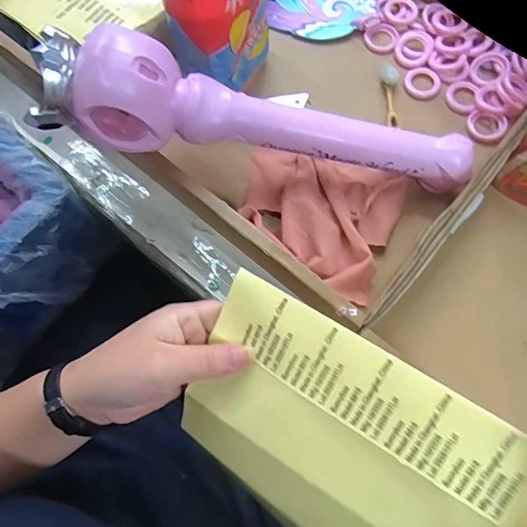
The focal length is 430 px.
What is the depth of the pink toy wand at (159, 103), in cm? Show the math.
Endpoints: (33, 49), (463, 185)
True size: about 36.6 cm
Size in the image = sqrt((463 - 33)^2 + (185 - 49)^2) = 451 px
Distance from the camera = focal length * true size / size in the image = 430 * 36.6 / 451 = 34.9 cm
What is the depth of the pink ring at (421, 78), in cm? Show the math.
Endpoints: (403, 83), (441, 83)
True size: about 4.0 cm
Size in the image = 441 - 403 = 38 px
Distance from the camera = focal length * true size / size in the image = 430 * 4.0 / 38 = 45.3 cm
